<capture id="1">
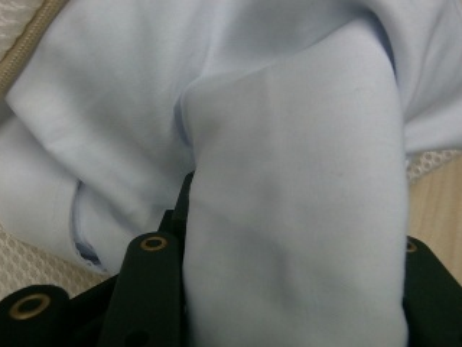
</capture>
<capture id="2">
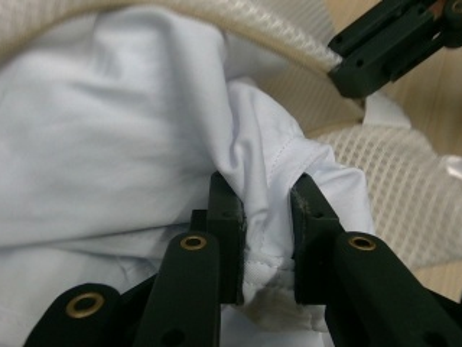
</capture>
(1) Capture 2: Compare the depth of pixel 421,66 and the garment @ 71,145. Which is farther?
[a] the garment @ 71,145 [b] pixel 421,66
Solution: b
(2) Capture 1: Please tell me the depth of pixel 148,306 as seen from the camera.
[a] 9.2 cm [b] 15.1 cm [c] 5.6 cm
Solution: c
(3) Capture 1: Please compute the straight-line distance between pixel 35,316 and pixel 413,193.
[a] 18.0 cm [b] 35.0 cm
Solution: a
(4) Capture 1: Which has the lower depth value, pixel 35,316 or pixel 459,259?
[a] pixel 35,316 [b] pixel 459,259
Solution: a
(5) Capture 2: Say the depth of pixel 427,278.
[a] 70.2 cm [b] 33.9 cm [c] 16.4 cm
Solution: c
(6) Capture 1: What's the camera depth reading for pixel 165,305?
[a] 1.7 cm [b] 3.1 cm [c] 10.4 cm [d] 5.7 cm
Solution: d
